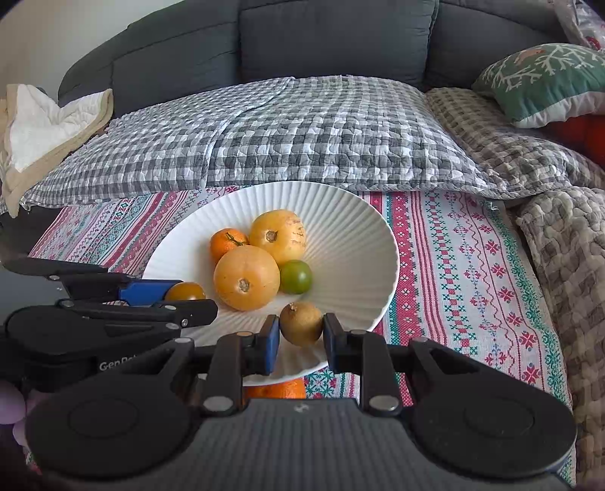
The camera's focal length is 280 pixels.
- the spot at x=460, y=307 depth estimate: 20.2 cm
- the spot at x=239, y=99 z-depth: 56.3 cm
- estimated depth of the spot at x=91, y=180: 42.9 cm
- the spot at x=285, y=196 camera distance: 28.6 cm
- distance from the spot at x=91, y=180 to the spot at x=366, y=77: 69.3 cm
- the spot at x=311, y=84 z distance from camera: 62.4 cm
